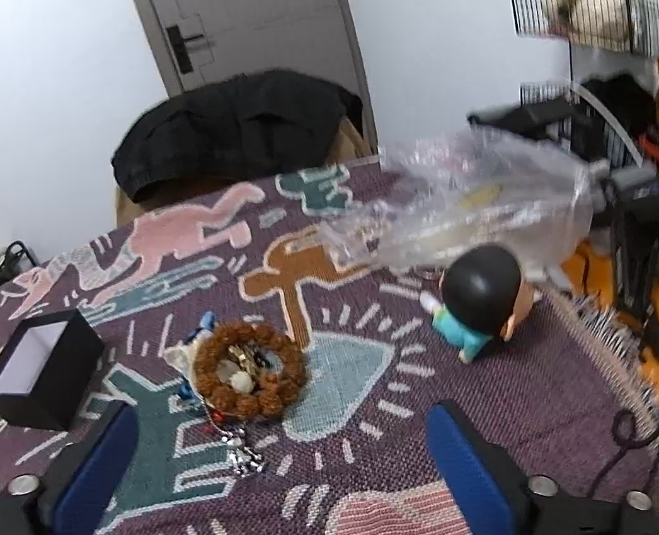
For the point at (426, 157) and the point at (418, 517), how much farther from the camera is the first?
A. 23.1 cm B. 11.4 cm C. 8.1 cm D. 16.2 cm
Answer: A. 23.1 cm
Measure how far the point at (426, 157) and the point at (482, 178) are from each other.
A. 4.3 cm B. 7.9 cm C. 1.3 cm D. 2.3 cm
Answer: B. 7.9 cm
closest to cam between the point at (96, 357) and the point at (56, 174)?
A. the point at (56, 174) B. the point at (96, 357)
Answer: B. the point at (96, 357)
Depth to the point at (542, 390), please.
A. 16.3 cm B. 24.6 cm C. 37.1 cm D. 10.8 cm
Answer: B. 24.6 cm
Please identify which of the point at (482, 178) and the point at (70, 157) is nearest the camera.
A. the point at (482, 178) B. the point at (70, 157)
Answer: A. the point at (482, 178)
